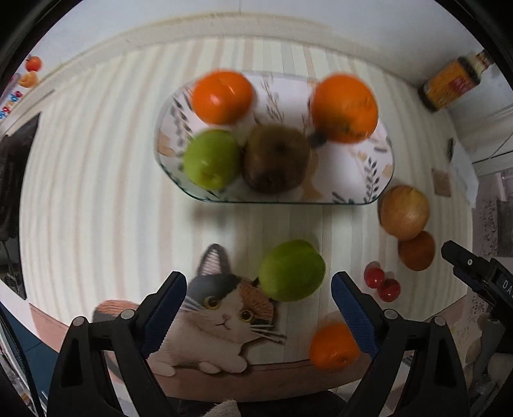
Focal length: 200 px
(1) With a barrier placed midway between the green apple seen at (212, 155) and the green fruit seen at (292, 269), which side of it in the image, right or left, would the arm reach to grab the green apple?
A: left
B: right
Solution: A
(2) From which side of the photo should a sideways-moving cover start so that the green apple stays visible longer than the green fruit seen at (292, 269), right or left?
A: right
B: left
Solution: A
(3) If the photo is cropped starting at the lower edge, would the green apple be removed before the green fruit seen at (292, 269)?
A: no
B: yes
Solution: A
